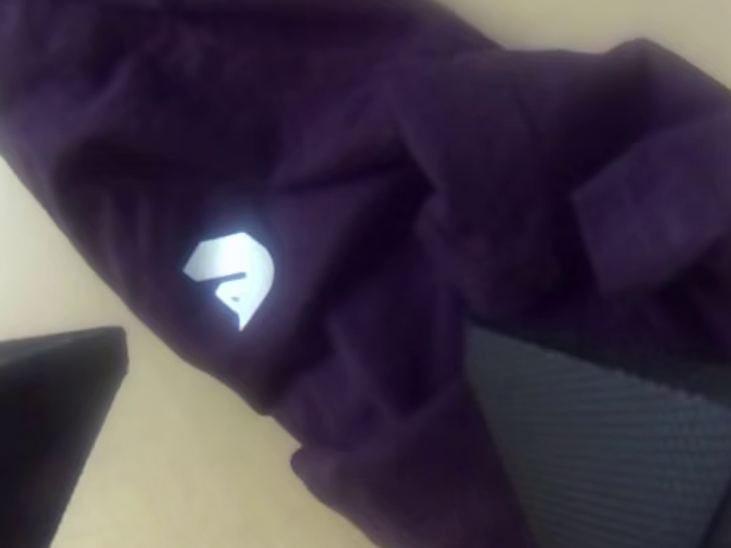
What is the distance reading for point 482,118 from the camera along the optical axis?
0.16 m

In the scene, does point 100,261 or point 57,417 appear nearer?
point 57,417

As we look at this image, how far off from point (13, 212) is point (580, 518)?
0.25 meters

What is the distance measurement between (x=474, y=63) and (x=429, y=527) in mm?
155

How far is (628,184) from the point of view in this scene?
0.15 meters

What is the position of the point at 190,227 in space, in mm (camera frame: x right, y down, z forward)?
(-64, -16, 194)

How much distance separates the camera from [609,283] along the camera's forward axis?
0.15m

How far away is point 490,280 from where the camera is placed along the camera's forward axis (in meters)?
0.16

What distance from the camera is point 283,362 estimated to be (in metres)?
0.19

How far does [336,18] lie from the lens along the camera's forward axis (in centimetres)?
19.3

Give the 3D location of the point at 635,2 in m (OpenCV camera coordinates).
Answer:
(0.141, -0.130, 0.230)

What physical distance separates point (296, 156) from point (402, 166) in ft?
0.12

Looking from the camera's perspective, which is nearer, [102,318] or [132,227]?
[132,227]

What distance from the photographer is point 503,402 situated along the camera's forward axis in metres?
0.10

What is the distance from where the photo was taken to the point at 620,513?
0.07 meters

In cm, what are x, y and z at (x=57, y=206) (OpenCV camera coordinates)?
(-11.6, -2.3, 18.4)

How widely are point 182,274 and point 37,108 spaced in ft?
0.28

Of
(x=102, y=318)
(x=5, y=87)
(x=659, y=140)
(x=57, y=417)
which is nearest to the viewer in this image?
(x=57, y=417)

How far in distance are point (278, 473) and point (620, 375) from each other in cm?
19.5

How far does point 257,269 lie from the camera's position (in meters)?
0.20

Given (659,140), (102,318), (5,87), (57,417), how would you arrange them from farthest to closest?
(102,318) > (5,87) > (659,140) > (57,417)

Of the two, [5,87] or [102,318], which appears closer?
[5,87]

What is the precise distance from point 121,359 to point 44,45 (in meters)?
0.15
